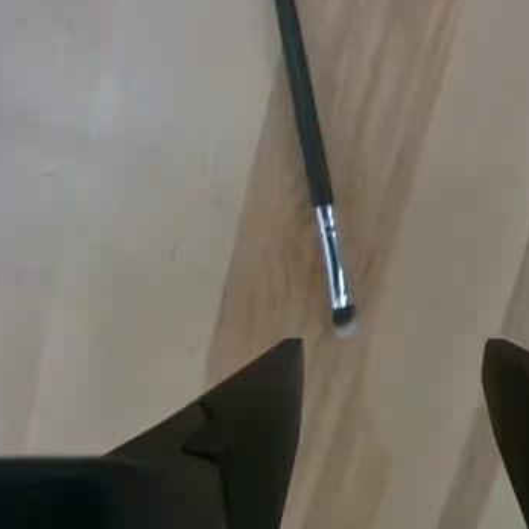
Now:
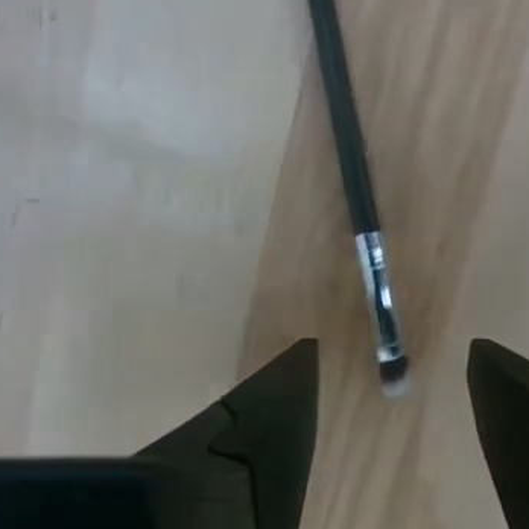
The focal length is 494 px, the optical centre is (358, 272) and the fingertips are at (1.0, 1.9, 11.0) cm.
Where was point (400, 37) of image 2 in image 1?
[350, 54]
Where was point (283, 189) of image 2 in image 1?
[256, 171]
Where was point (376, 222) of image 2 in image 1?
[330, 197]
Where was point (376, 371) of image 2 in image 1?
[330, 316]
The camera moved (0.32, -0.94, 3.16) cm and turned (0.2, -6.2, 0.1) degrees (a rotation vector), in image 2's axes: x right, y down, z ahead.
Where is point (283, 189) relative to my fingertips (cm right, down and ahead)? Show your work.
Same point in image 1: (256, 171)
Lens distortion: small
Without the rotation = (256, 171) rotated by (-0.2, 6.2, -0.1) degrees = (311, 175)
Parallax in x = 311 - 283 = 28 px
Pixels from centre = 311 - 358 = -47 px
Depth = (focal length * move right - pixels from centre * move ahead) / parallax = (494 * 0.32 - (-47) * 3.16) / 28 = (158.08 - (-148.52)) / 28 = 306.6 / 28 = 11.0 cm
Right of the camera = (x - centre x) * depth / focal length = (283 - 358) * 11.0 / 494 = -1.7 cm
Down from the camera = (y - centre y) * depth / focal length = (189 - 272) * 11.0 / 494 = -1.8 cm
From the fingertips = (right, down, depth) - fingertips = (-1.7, -1.8, 11.0) - (1.0, 1.9, 11.0) = (-2.7, -3.7, 0.0) cm
Is that point where the fingertips would close? no
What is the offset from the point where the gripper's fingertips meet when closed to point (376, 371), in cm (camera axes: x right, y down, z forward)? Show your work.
Same point in image 1: (330, 316)
Lens distortion: small
Without the rotation = (330, 316) rotated by (-0.2, 6.2, -0.1) degrees = (384, 318)
Parallax in y = 318 - 371 = -53 px
Pixels from centre = 318 - 272 = 46 px
Depth = (focal length * move down - pixels from centre * move ahead) / parallax = (494 * (-0.94) - 46 * 3.16) / (-53) = (-464.36 - 145.36) / (-53) = -609.72 / (-53) = 11.5 cm
Right of the camera = (x - centre x) * depth / focal length = (376 - 358) * 11.5 / 494 = 0.4 cm
Down from the camera = (y - centre y) * depth / focal length = (371 - 272) * 11.5 / 494 = 2.3 cm
From the fingertips = (right, down, depth) - fingertips = (0.4, 2.3, 11.5) - (1.0, 1.9, 11.0) = (-0.6, 0.4, 0.5) cm
Is that point where the fingertips would close? yes
